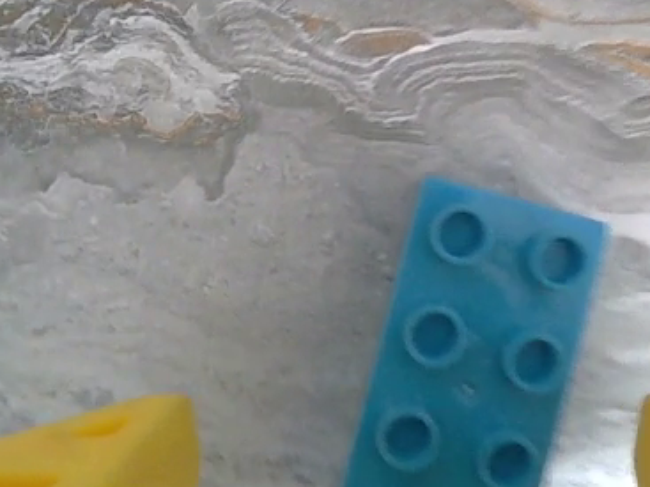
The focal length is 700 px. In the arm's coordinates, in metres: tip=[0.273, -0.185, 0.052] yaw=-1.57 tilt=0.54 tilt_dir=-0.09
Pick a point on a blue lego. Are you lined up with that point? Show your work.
Blue lego: pixel (464, 408)
Spot straight below the gripper: (409, 407)
Offset right in the image ≈ 0.008 m
Offset up in the image ≈ 0.000 m
Image right, in the arm's axes = (cos(yaw), sin(yaw)) = (cos(-1.57), sin(-1.57)) = (0.001, -1.000)
Image up, in the arm's axes = (-sin(yaw), cos(yaw)) = (1.000, 0.001)
Move = offset right × image right + offset up × image up = 0.008 × (0.001, -1.000) + 0.000 × (1.000, 0.001) = (0.000, -0.008) m
Goal = tip + move = (0.273, -0.185) + (0.000, -0.008) = (0.273, -0.193) m
Distance to move = √(0.000² + (-0.008)²) = 0.008 m
Lined up (within 0.02 m)? 0.008 < 0.02, so yes
